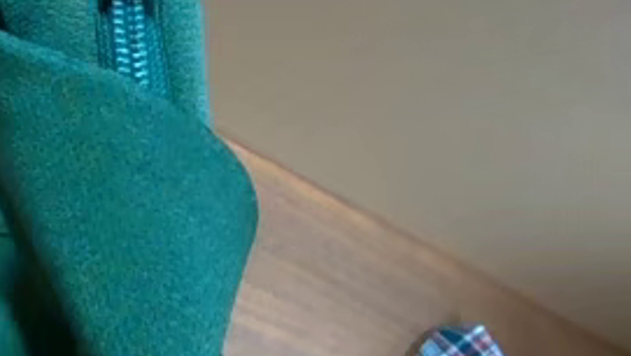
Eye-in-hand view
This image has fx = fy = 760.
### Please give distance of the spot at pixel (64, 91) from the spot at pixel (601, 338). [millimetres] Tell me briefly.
About 1074 millimeters apart.

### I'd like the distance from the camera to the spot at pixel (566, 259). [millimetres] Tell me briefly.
About 898 millimeters from the camera.

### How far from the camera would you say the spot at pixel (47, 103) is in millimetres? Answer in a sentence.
It's 86 millimeters away.

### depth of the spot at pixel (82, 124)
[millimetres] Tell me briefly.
Roughly 86 millimeters from the viewpoint.

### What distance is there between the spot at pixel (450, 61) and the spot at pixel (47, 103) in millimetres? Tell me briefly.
Looks like 568 millimeters.

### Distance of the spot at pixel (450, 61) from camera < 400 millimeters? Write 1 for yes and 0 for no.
0

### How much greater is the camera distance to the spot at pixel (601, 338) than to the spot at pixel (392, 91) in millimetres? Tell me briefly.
About 402 millimeters.

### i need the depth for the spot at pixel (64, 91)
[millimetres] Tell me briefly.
Estimated at 86 millimeters.

